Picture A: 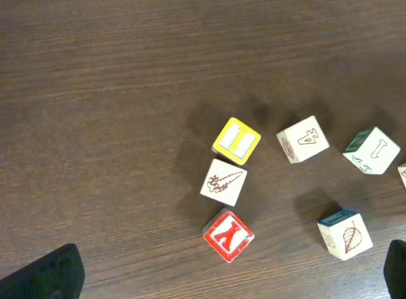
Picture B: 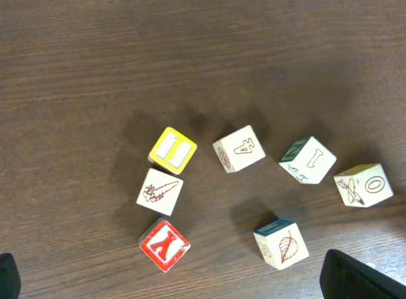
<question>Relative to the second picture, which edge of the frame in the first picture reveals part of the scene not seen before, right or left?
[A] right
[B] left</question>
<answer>[B] left</answer>
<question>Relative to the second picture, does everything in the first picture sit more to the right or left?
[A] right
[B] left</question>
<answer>[A] right</answer>
